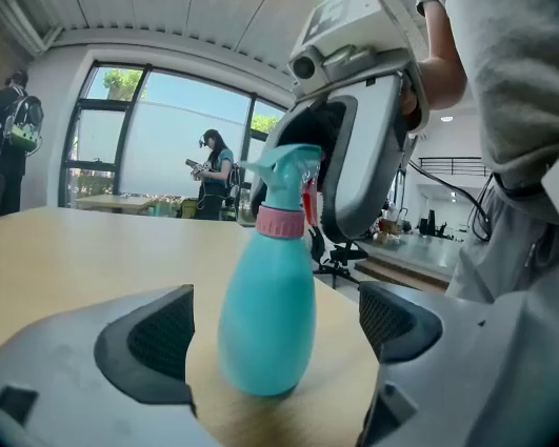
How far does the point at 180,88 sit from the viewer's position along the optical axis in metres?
1.509

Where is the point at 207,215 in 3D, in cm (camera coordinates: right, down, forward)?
(-75.2, -8.1, 158.2)

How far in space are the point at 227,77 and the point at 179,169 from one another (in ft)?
4.741

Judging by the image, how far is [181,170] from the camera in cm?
181.3

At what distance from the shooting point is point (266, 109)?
7.177 ft

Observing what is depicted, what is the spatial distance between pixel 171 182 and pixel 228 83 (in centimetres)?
164.4

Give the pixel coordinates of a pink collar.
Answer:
(278,222)

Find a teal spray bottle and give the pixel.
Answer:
(266, 308)

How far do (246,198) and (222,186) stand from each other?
824mm

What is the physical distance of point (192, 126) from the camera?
1.743 m

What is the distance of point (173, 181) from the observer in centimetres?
178.4

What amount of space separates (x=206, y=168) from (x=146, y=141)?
1064 mm

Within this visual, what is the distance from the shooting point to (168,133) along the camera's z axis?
1.610 m

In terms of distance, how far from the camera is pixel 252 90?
1.911m

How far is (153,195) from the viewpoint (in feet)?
5.523

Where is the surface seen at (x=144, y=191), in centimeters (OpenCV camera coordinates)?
(-169.9, -36.7, 161.8)
